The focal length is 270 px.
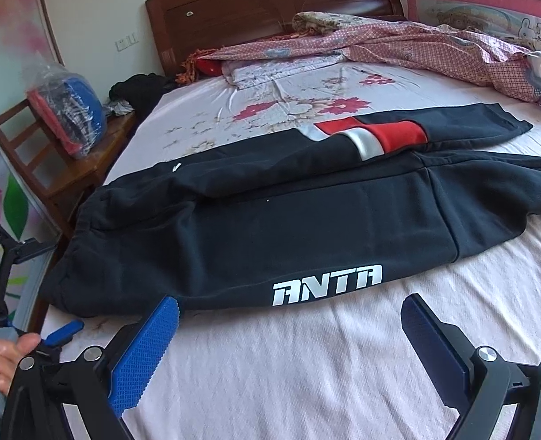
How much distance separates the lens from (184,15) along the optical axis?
1.377 m

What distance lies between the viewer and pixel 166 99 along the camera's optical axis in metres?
1.125

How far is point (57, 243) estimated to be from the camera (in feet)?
3.915

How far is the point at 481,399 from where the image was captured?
41 millimetres

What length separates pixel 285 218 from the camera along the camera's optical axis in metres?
0.314

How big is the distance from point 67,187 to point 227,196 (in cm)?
92.1

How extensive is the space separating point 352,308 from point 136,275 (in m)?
0.233

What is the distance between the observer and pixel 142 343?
0.081 m

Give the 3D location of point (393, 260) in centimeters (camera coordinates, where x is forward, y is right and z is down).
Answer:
(22.7, 11.0, 3.7)

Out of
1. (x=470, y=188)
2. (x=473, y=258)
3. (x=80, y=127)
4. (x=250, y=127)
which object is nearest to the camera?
(x=473, y=258)

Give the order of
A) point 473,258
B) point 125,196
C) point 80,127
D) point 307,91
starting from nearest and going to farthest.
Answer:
point 473,258 < point 125,196 < point 307,91 < point 80,127

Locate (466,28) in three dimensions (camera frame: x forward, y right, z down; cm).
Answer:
(97.2, 109.7, -111.9)

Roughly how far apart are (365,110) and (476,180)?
1.000ft

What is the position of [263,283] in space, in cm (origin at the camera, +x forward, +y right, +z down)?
(22.6, -0.6, 5.4)

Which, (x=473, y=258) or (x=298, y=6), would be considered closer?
(x=473, y=258)

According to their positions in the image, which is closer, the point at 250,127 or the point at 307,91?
the point at 250,127

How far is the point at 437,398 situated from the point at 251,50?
1367 millimetres

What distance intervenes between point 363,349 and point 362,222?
0.454ft

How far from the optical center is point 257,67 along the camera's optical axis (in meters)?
1.042

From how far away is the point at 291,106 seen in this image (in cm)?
61.1

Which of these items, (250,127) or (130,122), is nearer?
(250,127)

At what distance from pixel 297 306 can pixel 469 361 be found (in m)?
0.181

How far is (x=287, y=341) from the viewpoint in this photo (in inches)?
8.35
